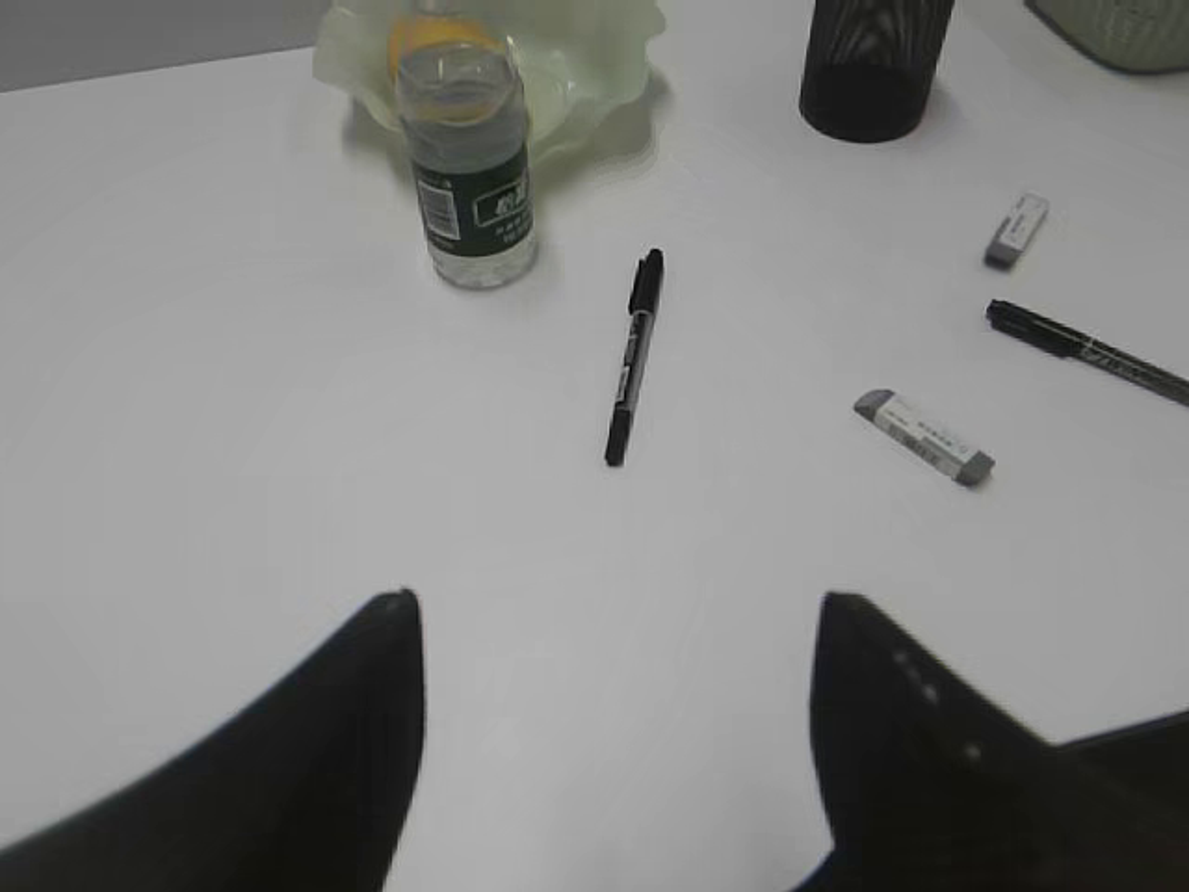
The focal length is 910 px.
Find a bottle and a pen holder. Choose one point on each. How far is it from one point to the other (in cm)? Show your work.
Bottle: at (459, 91), depth ≈ 41.4 cm
Pen holder: at (874, 54), depth ≈ 52.4 cm
Offset across the image ≈ 22.7 cm
Depth offset = 52.4 - 41.4 = 11.0 cm
Straight-line distance = √(offset across the image² + depth offset²) = √(22.7² + 11.0²) = 25.2 cm
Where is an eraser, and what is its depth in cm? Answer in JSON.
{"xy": [1013, 236], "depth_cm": 48.8}
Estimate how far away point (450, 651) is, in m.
0.368
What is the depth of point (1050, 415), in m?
0.429
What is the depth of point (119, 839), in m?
0.067
